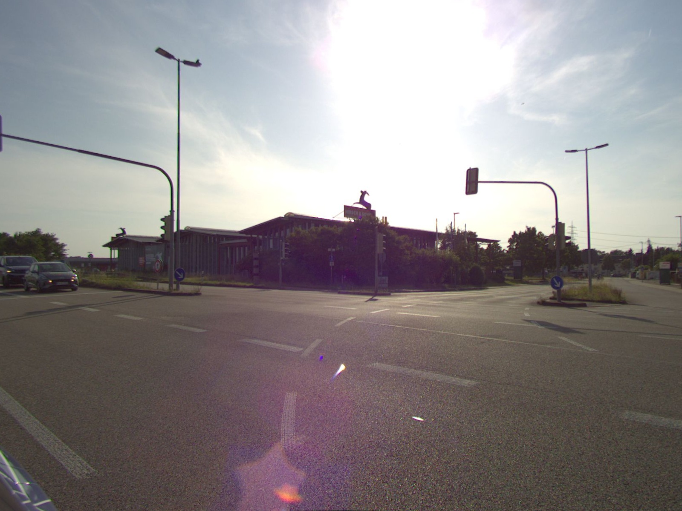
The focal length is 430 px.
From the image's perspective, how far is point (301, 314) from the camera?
11.8m

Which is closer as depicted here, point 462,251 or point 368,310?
point 368,310

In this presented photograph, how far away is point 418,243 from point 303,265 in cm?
3048

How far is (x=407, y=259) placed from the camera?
3951cm

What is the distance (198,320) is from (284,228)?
159 feet

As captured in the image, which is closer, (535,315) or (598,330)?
(598,330)

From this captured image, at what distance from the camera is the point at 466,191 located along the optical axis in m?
21.4

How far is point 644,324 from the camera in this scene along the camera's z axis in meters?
10.6

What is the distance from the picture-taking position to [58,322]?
10.8 m

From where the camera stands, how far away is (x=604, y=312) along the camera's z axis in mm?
14849

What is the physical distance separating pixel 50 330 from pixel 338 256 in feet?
103

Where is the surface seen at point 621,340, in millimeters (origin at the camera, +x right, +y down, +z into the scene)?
(5014, 1487, 7554)

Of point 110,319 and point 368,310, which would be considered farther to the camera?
point 368,310

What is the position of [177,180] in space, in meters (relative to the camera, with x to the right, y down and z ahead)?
(-7.41, -3.30, 19.34)

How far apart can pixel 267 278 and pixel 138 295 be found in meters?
23.1

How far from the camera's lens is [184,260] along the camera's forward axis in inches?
3004

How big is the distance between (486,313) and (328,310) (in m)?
4.84

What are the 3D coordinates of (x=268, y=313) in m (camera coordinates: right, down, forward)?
(-2.02, 1.58, 11.85)

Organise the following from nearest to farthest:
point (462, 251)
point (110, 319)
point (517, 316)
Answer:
1. point (110, 319)
2. point (517, 316)
3. point (462, 251)

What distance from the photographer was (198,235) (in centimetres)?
7111

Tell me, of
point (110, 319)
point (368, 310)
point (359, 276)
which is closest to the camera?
point (110, 319)

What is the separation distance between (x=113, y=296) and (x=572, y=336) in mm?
17612

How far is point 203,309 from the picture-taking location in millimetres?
13158
